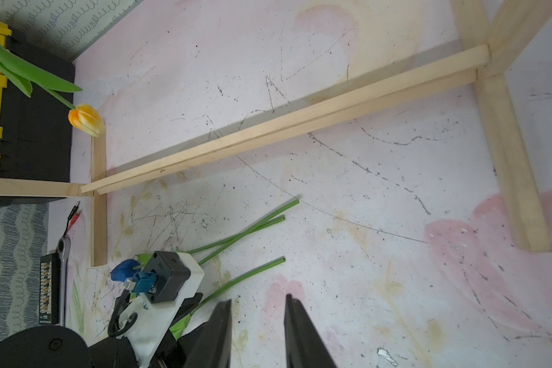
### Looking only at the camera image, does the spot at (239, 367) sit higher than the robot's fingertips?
no

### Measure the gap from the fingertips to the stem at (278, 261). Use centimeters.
19.6

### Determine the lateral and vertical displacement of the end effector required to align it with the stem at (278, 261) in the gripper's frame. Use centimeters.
right: 2.6, then down: 12.2

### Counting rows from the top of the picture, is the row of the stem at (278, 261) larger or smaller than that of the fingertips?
smaller

